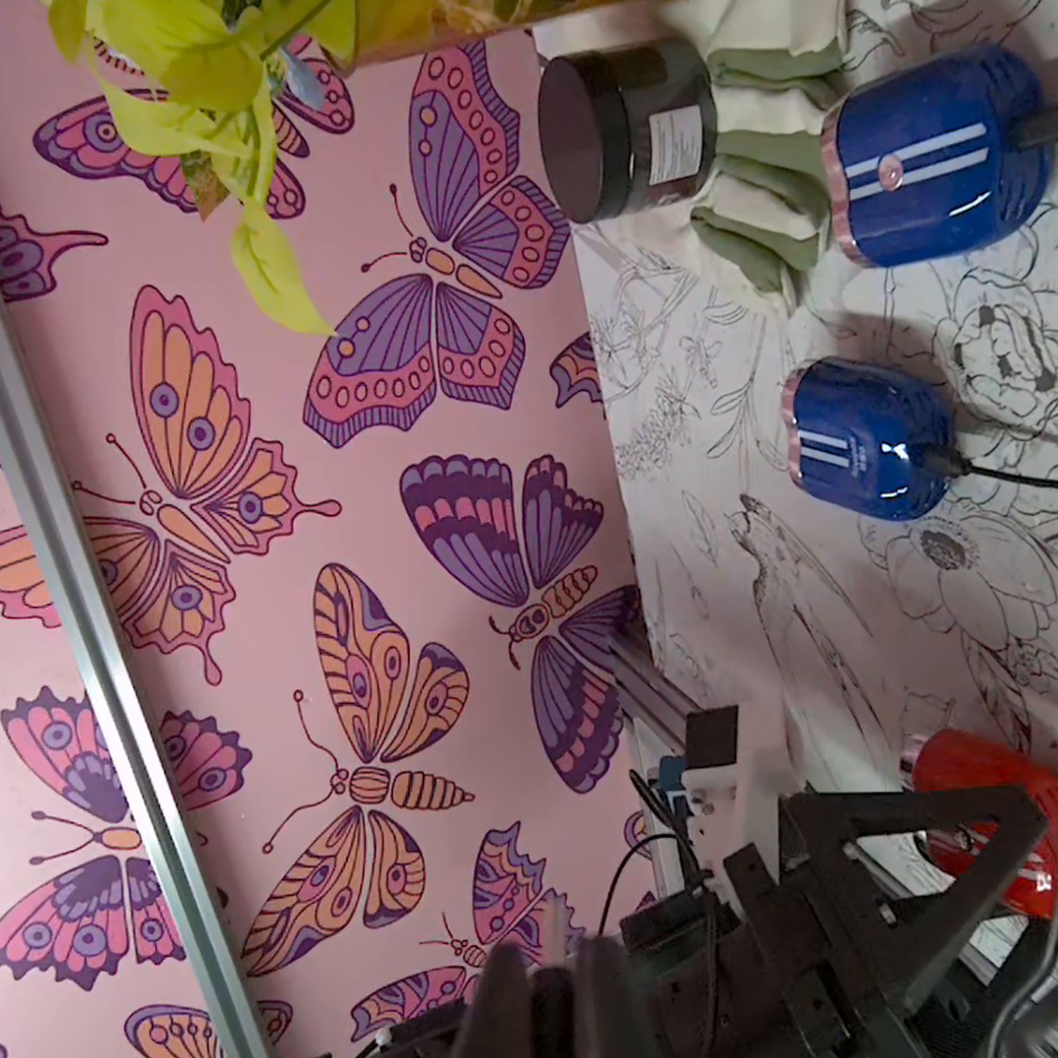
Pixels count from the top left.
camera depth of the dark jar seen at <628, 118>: 0.38 metres
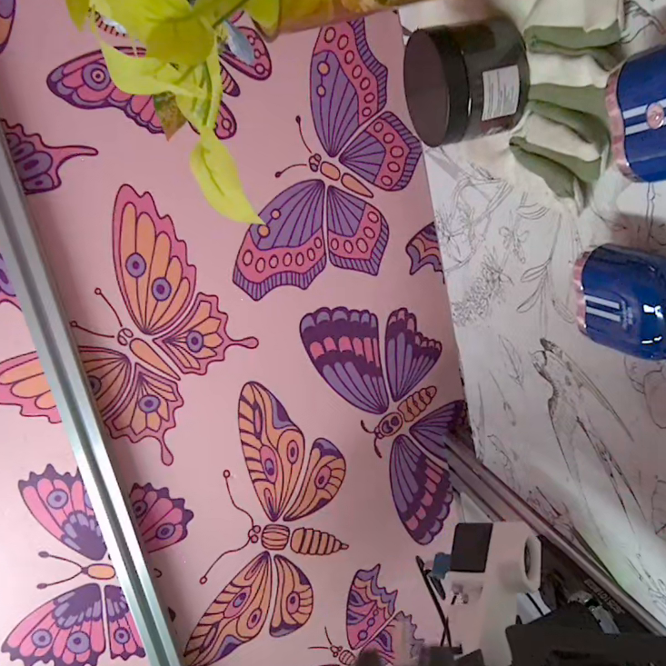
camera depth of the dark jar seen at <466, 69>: 0.38 metres
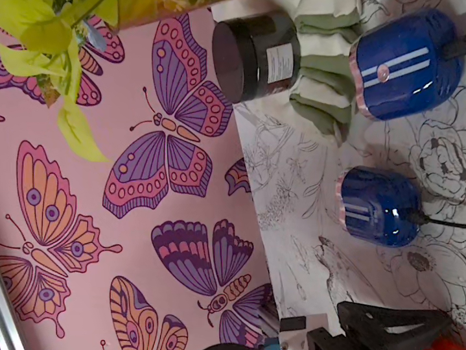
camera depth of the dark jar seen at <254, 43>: 0.38 metres
